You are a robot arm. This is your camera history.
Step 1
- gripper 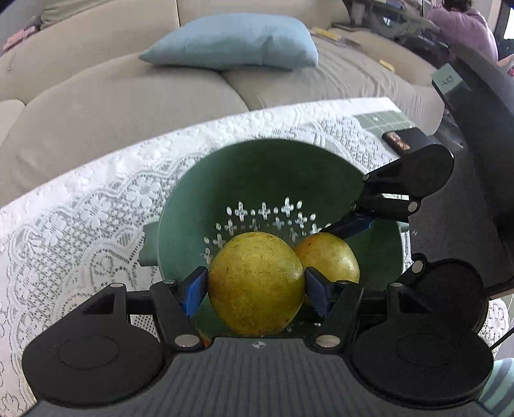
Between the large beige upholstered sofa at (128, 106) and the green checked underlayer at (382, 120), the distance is fifty-five centimetres.
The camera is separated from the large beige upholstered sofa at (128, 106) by forty-one centimetres.
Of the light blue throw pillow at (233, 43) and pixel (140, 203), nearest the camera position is pixel (140, 203).
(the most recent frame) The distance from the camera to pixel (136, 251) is twenty-four centimetres.
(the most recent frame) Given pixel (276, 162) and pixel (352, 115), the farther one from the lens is pixel (352, 115).
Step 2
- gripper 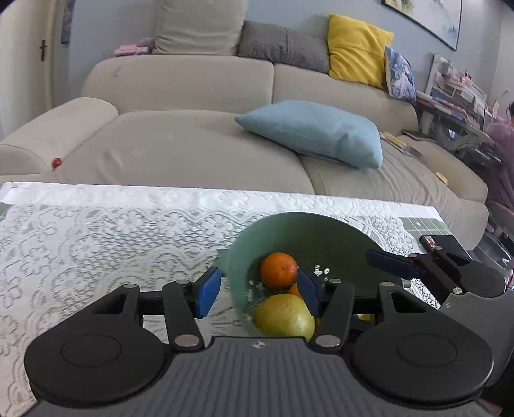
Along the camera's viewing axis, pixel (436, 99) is one hundred four centimetres out.
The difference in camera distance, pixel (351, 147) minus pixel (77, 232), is thirty centimetres.
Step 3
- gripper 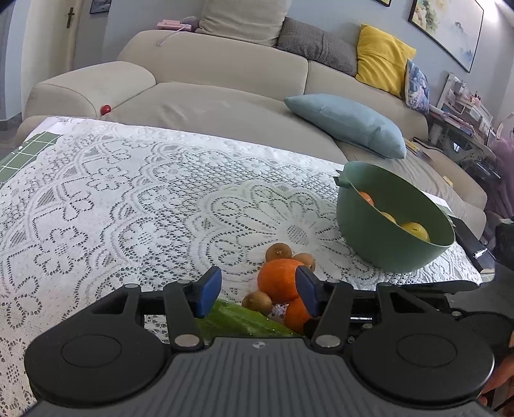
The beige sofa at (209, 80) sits one hundred one centimetres from the camera.
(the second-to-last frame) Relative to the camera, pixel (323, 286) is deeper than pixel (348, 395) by seven centimetres.
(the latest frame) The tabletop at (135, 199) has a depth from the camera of twenty-seven centimetres.
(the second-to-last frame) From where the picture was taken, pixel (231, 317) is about twenty-six centimetres away.
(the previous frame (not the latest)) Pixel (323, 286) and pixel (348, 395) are seven centimetres apart.
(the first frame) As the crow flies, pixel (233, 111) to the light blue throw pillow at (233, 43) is twenty centimetres.
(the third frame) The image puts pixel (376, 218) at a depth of twenty-four centimetres.
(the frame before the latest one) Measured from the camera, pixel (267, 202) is forty-six centimetres away.
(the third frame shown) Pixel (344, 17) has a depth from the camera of one hundred one centimetres.
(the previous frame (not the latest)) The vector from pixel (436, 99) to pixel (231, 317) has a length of one hundred sixty-one centimetres.
